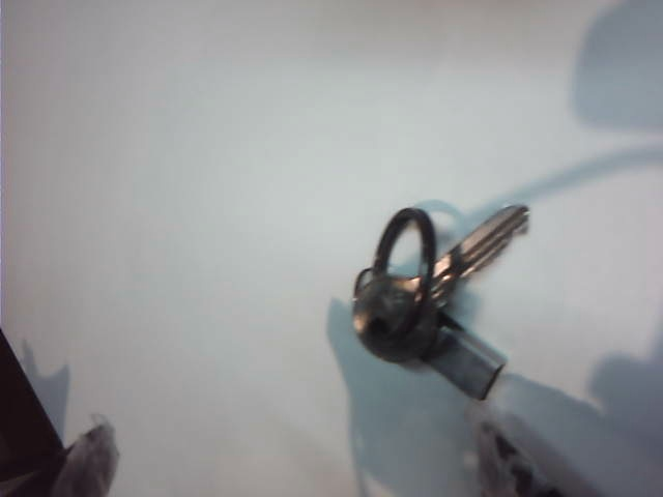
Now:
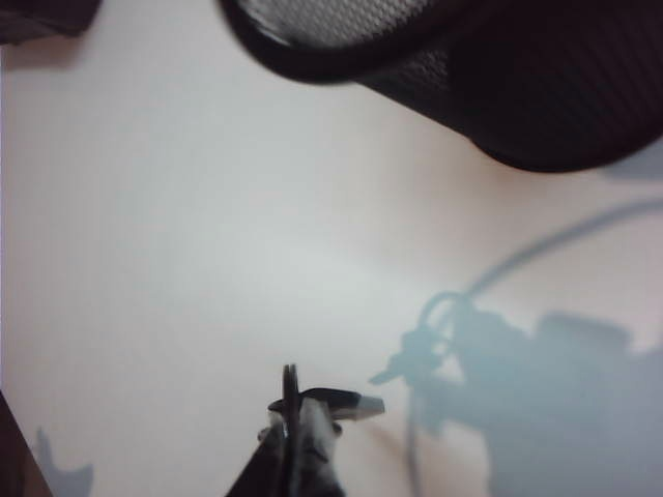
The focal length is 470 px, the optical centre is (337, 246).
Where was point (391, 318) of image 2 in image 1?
[344, 135]
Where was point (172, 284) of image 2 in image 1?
[127, 162]
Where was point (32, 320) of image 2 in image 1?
[13, 236]
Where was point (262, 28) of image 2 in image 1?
out of view
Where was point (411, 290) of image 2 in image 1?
[365, 94]
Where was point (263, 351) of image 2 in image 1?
[217, 211]
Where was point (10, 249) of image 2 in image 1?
out of view
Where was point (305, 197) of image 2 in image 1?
[247, 16]
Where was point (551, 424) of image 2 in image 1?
[527, 213]
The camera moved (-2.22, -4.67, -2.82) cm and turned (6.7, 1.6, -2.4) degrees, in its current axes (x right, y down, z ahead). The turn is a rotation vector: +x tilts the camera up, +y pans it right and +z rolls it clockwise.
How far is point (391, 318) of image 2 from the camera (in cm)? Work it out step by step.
Same point in image 1: (344, 135)
Lens distortion: small
Without the rotation = (344, 135) rotated by (-6.7, -1.6, 2.4) degrees = (334, 192)
Parallax in y = 192 − 318 = -126 px
Pixels from centre = 192 − 246 = -54 px
Depth = (focal length × move down − pixels from centre × move ahead) / parallax = (470 × (-4.67) − (-54) × (-2.82)) / (-126) = (-2194.9 − 152.28) / (-126) = -2347.18 / (-126) = 18.6 cm
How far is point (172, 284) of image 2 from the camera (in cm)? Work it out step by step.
Same point in image 1: (127, 162)
Lens distortion: small
Without the rotation = (127, 162) rotated by (-6.7, -1.6, 2.4) degrees = (117, 208)
Parallax in y = 208 − 284 = -76 px
Pixels from centre = 208 − 246 = -38 px
Depth = (focal length × move down − pixels from centre × move ahead) / parallax = (470 × (-4.67) − (-38) × (-2.82)) / (-76) = (-2194.9 − 107.16) / (-76) = -2302.06 / (-76) = 30.3 cm
